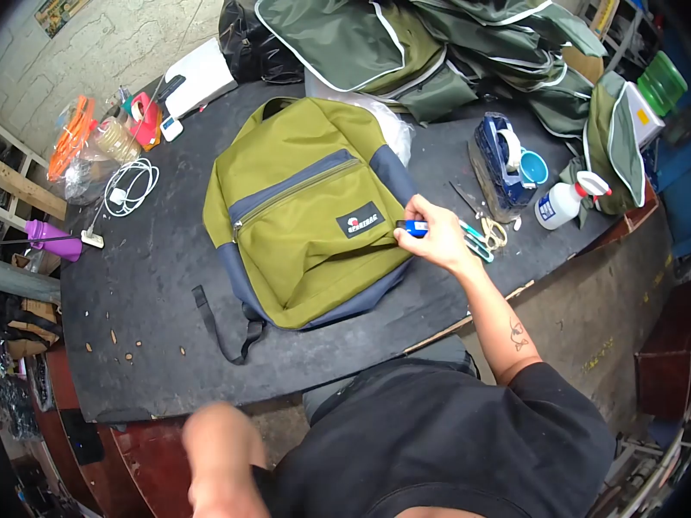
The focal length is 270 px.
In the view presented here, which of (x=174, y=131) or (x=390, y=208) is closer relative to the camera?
(x=390, y=208)

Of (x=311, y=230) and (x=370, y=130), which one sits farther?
(x=370, y=130)

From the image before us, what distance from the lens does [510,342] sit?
1.028 feet

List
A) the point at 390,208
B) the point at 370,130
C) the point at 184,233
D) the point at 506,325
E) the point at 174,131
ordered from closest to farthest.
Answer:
the point at 506,325 < the point at 390,208 < the point at 370,130 < the point at 184,233 < the point at 174,131

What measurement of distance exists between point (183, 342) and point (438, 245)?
51.0 cm

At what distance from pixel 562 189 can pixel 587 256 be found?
1518 millimetres

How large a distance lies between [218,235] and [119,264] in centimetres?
36.9

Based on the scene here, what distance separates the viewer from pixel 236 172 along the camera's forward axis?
1.448 ft

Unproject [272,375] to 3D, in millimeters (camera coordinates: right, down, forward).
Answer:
(-131, 211, 436)

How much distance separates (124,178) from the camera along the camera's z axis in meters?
0.579

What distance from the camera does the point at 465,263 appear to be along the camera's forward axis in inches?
13.31

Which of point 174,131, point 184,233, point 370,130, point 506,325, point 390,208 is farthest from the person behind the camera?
point 174,131

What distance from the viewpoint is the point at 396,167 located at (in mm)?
439

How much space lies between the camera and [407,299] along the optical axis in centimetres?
46.3

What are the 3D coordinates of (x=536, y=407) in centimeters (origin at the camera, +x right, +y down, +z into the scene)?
(16.9, 13.1, 16.2)

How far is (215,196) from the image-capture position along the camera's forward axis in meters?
0.462

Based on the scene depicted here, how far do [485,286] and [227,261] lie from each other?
0.417 meters

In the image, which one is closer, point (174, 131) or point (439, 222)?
point (439, 222)

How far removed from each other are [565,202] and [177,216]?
85.3 cm

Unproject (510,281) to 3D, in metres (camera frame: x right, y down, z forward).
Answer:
(0.326, 0.044, 0.452)

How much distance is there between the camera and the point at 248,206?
0.383 m

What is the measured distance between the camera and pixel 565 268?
1240 mm

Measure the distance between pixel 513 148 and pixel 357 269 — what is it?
1.224 ft
